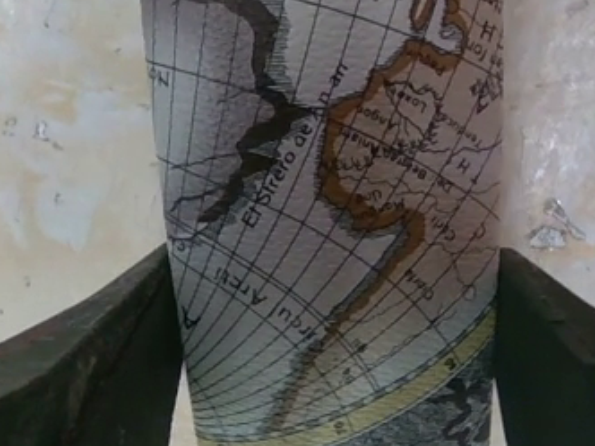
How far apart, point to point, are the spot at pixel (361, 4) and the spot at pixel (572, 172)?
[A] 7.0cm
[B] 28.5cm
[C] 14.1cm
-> [A] 7.0cm
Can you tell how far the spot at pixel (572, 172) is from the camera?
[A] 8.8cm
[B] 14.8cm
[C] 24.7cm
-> [B] 14.8cm
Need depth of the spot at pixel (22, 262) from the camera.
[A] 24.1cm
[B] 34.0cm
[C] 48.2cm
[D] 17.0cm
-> [D] 17.0cm
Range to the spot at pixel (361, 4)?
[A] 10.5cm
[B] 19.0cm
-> [A] 10.5cm
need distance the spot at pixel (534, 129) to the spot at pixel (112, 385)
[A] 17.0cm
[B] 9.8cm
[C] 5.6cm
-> [B] 9.8cm
